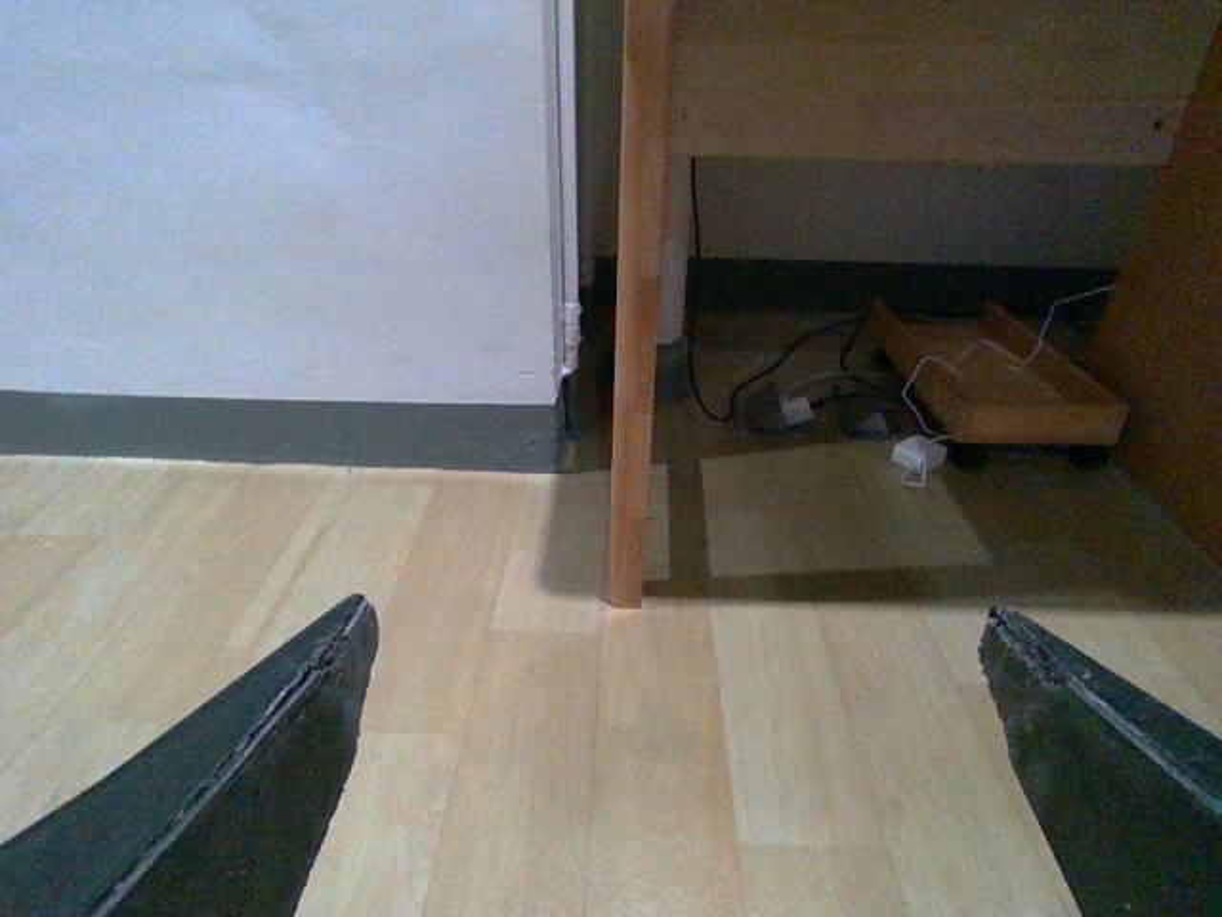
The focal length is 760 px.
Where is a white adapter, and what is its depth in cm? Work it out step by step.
Position in the image: (913, 453)
Endpoints: (892, 454), (946, 454)
Size in pixels = 946 - 892 = 54 px
Actual size ≈ 7.8 cm
Depth = focal length × actual size / size in pixels = 760 × 7.8 / 54 = 109.8 cm
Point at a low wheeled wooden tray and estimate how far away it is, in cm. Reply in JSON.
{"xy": [1075, 402], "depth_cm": 116.6}
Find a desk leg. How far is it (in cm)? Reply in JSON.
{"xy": [638, 75], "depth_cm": 62.1}
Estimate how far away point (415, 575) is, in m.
0.924
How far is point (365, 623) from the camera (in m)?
0.097
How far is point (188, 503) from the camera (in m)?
1.050
